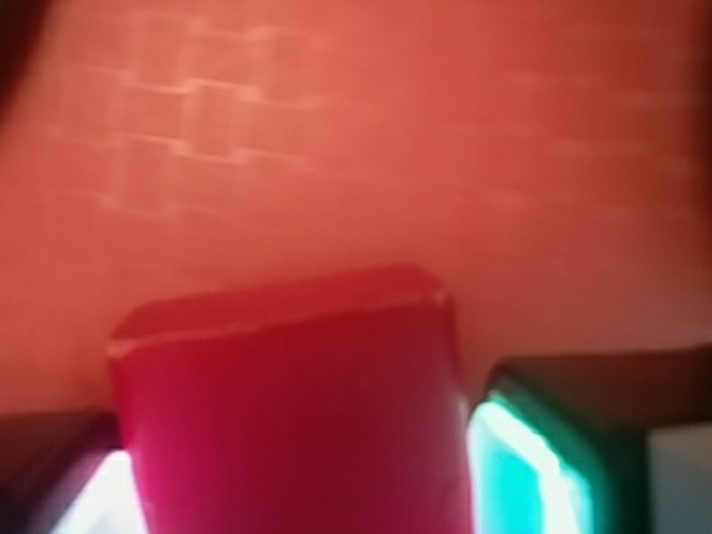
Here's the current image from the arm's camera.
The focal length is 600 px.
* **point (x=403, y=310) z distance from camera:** 6.2 cm.
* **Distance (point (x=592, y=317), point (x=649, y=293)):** 0.9 cm.
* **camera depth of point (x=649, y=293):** 8.4 cm.
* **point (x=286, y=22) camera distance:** 7.6 cm.
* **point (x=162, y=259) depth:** 7.5 cm.
